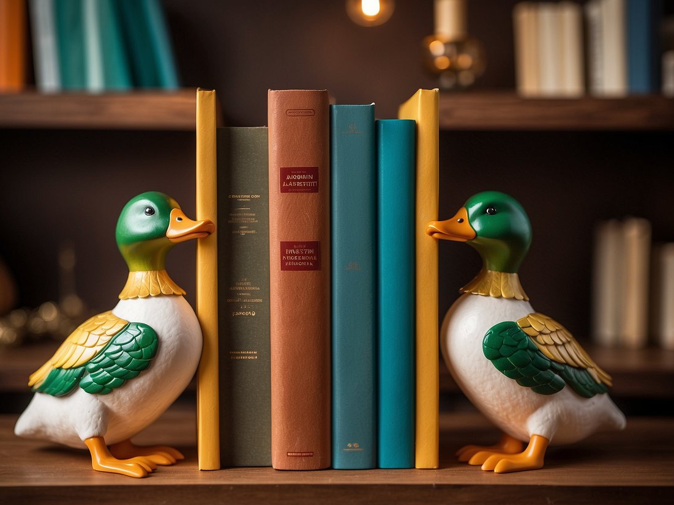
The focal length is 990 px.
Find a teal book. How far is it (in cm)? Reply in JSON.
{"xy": [354, 285], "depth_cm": 62.3}
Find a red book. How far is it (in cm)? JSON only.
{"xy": [297, 279], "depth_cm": 61.9}
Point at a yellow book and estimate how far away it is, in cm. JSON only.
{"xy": [425, 276], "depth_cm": 62.5}
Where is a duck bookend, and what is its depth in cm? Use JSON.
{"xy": [125, 351], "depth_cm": 61.2}
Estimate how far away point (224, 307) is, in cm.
63.0
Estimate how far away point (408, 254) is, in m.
0.62
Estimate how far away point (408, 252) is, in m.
0.62
